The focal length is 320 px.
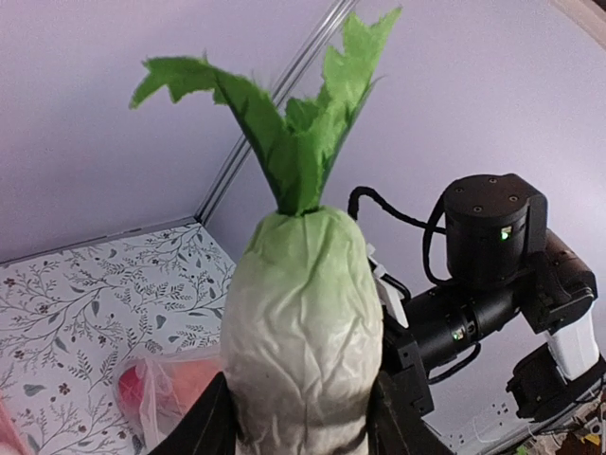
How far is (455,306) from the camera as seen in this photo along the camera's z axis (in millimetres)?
203

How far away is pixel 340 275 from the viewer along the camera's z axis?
2.89 inches

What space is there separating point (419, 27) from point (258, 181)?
1.678 feet

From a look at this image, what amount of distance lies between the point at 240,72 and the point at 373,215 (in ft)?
1.294

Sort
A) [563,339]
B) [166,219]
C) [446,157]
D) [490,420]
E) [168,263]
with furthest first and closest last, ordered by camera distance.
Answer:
[166,219], [168,263], [446,157], [490,420], [563,339]

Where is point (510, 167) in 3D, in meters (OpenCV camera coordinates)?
(0.408, -0.108, 0.527)

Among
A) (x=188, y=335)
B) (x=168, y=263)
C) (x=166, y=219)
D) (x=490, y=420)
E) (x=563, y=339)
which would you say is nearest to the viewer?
(x=563, y=339)

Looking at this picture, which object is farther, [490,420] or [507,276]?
[490,420]

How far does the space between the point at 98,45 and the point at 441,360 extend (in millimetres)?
488

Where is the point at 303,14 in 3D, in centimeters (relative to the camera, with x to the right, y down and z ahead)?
(0.7, -41.6, 55.4)

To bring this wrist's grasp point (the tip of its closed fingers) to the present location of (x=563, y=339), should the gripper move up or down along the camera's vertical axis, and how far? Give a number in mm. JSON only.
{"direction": "down", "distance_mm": 62}

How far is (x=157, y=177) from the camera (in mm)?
609

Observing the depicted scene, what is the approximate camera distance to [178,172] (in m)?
0.656

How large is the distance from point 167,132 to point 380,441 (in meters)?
0.578

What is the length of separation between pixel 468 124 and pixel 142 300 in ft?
2.279

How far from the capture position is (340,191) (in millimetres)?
687

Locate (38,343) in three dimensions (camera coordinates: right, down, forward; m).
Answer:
(-0.373, 0.172, 0.333)

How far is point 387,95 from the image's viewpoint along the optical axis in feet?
2.004

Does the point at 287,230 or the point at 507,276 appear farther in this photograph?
the point at 507,276

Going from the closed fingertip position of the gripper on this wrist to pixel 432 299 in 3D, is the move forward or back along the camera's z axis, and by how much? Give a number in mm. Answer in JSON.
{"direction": "forward", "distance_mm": 121}

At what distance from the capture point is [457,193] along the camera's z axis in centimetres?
19.2

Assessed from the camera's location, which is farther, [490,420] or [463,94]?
[463,94]

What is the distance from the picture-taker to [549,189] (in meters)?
0.497

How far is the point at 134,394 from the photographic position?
34.6 cm

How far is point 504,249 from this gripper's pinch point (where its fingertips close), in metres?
0.150

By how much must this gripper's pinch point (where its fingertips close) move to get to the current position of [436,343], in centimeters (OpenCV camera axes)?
(9.1, 2.9, 10.0)

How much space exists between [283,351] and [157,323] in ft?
1.715
